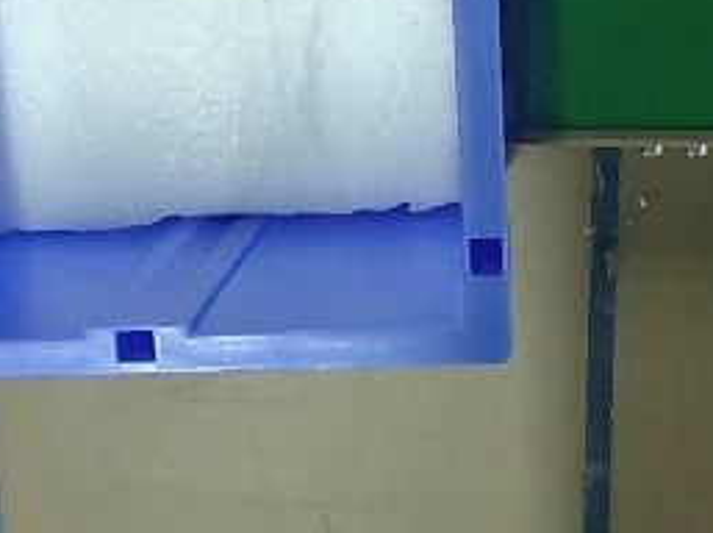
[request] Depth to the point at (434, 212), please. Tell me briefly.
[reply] I'd estimate 0.439 m.
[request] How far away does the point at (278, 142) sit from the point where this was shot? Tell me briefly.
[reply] It's roughly 0.435 m from the lens.
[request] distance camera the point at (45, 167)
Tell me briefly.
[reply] Close to 0.445 m.
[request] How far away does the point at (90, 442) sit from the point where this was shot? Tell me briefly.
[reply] The point at (90, 442) sits about 0.506 m away.
